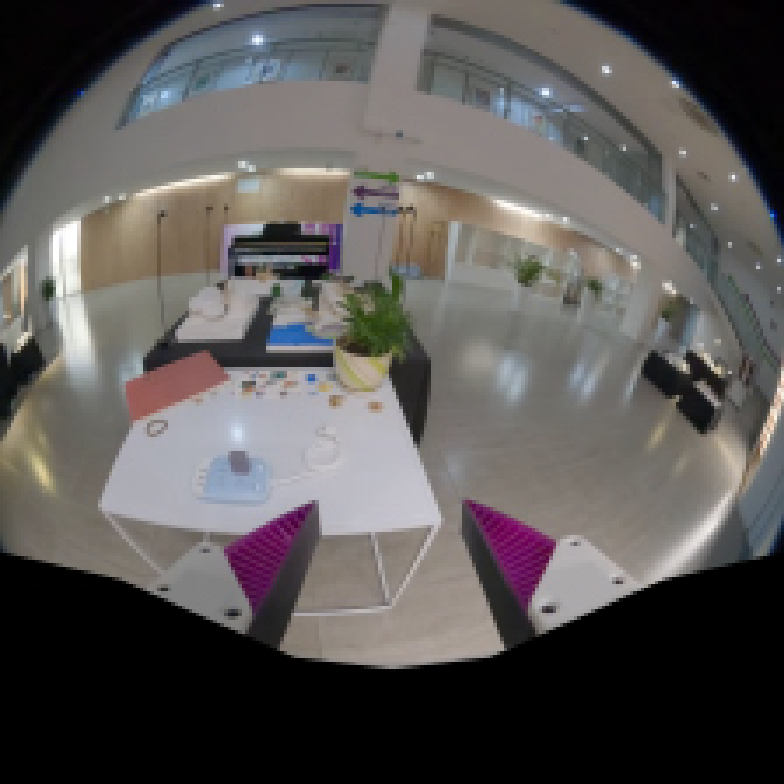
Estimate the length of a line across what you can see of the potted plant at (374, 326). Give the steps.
Real span ≈ 32.1 cm
Endpoints: (365, 391), (380, 284)
Apparent span = √((380 - 365)² + (391 - 284)²) = 108 px
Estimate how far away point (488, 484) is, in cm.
178.7
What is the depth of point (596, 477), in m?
1.91
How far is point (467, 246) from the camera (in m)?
5.84
